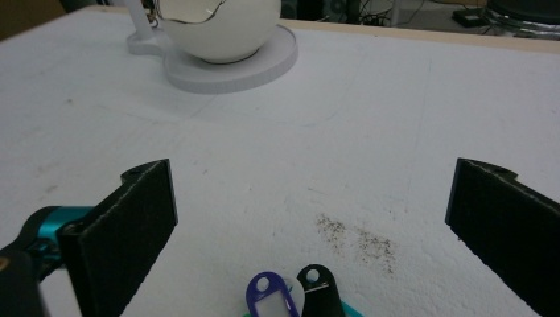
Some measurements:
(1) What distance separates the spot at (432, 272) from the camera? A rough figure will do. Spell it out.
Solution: One hundred fifty-seven millimetres.
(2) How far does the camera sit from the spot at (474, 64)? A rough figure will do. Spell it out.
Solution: Three hundred two millimetres.
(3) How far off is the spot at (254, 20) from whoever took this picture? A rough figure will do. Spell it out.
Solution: Two hundred eighty-one millimetres.
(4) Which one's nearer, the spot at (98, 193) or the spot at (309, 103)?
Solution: The spot at (98, 193).
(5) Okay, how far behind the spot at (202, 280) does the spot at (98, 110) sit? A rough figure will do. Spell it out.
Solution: One hundred forty-one millimetres.
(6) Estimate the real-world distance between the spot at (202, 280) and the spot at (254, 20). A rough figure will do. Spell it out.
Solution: Two hundred thirty-seven millimetres.
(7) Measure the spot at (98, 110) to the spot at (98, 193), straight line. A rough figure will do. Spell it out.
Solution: One hundred twenty-nine millimetres.
